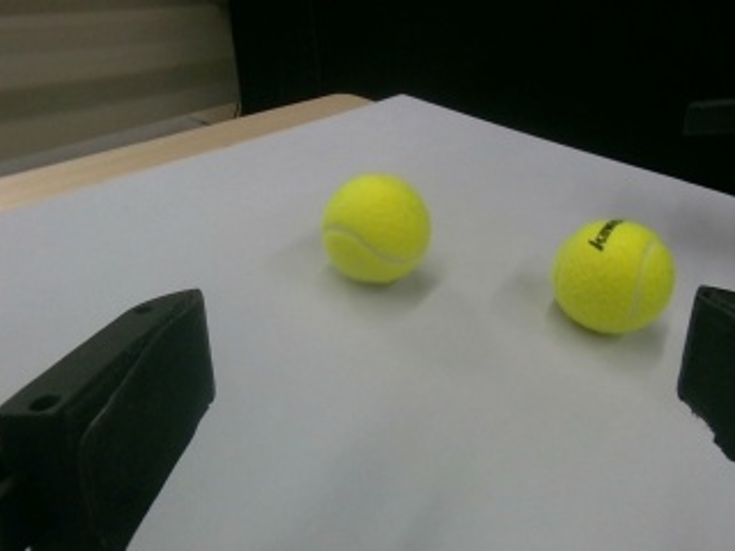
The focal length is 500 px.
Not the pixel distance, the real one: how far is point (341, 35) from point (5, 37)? 32.0 in.
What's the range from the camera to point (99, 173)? 18.0 in.
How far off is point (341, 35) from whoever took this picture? 51.2 in.
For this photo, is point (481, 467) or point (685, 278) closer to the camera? Point (481, 467).
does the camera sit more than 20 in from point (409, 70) Yes.
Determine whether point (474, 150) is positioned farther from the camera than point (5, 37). No.
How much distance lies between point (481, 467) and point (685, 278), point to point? 9.4 in.
